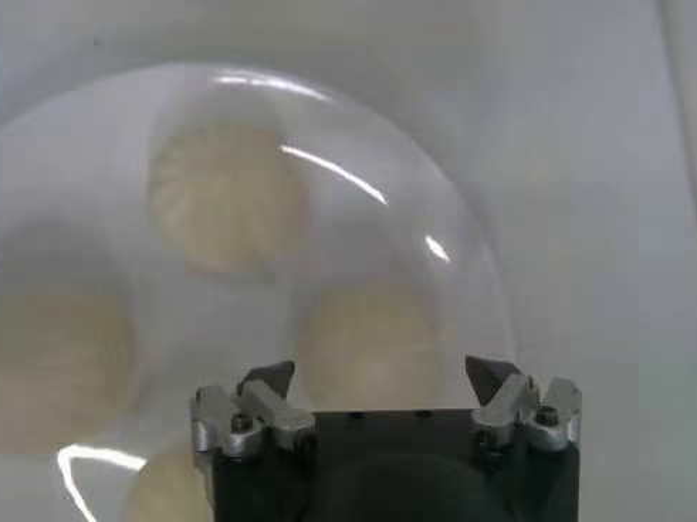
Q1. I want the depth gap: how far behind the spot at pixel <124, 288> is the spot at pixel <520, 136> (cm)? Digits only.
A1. 5.3

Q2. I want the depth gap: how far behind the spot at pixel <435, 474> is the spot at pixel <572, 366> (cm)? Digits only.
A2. 16.2

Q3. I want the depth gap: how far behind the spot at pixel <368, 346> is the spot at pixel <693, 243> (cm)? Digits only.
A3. 4.4

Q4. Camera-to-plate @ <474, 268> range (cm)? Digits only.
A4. 27.8

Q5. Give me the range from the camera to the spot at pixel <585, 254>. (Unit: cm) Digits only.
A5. 30.2

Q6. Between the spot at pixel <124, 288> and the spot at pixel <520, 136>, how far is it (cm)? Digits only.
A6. 26.1

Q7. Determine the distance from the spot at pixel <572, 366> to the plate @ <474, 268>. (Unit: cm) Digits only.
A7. 9.1

